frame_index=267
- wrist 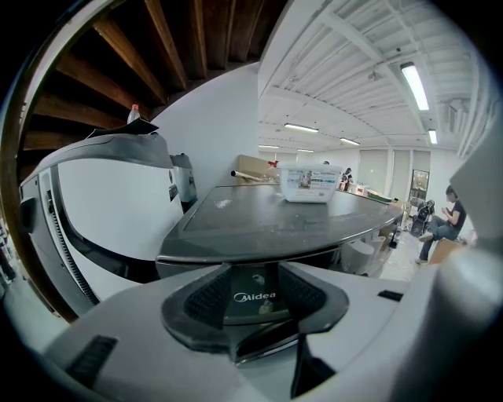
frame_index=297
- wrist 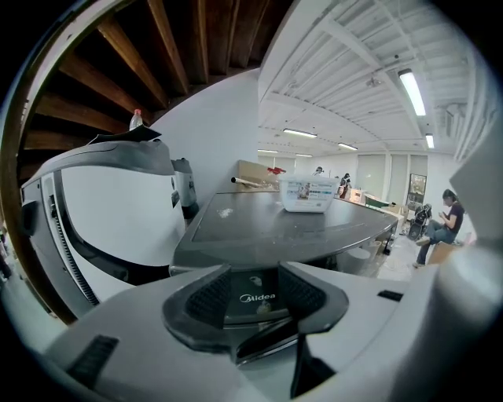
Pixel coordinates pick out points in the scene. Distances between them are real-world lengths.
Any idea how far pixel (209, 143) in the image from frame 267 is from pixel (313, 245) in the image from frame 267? 152.8 centimetres
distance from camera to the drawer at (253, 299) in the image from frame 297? 12.3 centimetres
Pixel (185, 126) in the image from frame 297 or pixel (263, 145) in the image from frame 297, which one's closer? Pixel (185, 126) in the image from frame 297
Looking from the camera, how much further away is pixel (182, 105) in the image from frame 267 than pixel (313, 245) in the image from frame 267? 93.2 centimetres
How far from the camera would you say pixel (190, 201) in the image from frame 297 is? 99.8 centimetres
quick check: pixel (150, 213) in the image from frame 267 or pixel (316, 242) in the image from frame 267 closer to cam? Pixel (316, 242) in the image from frame 267
